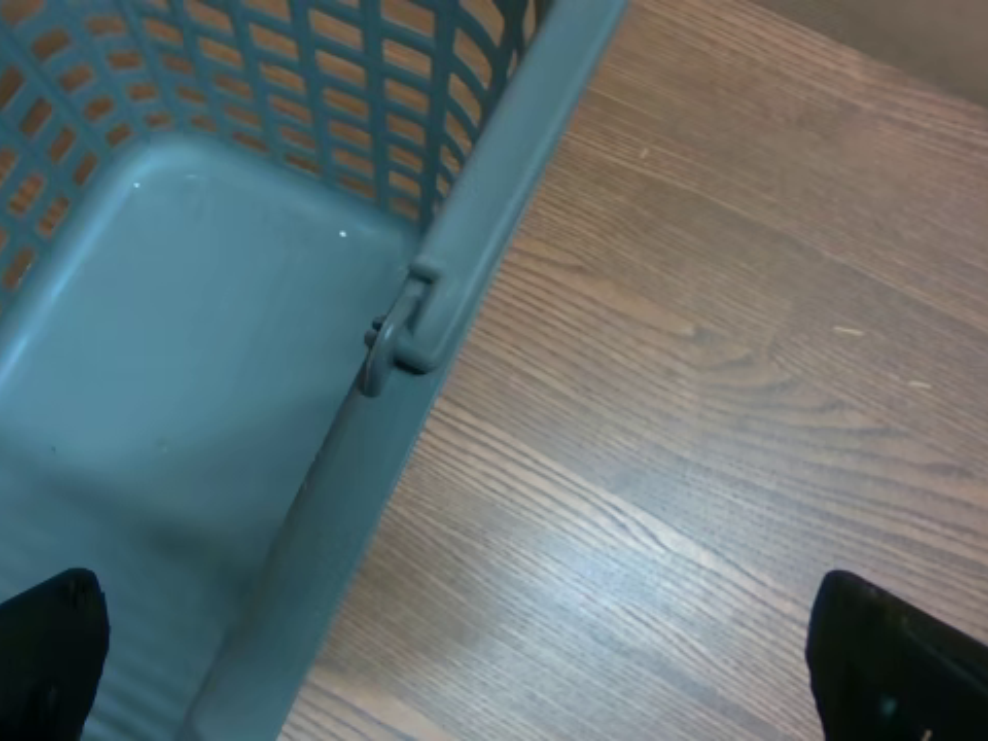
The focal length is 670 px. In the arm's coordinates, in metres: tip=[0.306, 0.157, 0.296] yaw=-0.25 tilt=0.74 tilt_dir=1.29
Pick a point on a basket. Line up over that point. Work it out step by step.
Basket: at (128, 192)
Where the gripper would land: (434, 576)
Offset right in the picture ≈ -0.195 m
Offset up in the picture ≈ 0.230 m
Picture right, in the arm's axes = (cos(yaw), sin(yaw)) = (cos(-0.25), sin(-0.25)) = (0.969, -0.247)
Picture up, in the arm's axes = (-sin(yaw), cos(yaw)) = (0.247, 0.969)
Move = offset right · picture right + offset up · picture up = -0.195 · (0.969, -0.247) + 0.230 · (0.247, 0.969) = (-0.132, 0.271) m
New position = tip + move = (0.306, 0.157) + (-0.132, 0.271) = (0.174, 0.428) m
Length of the move = √((-0.132)² + 0.271²) = 0.301 m
Lined up before the move (within 0.02 m)? 0.301 ≥ 0.02, so no
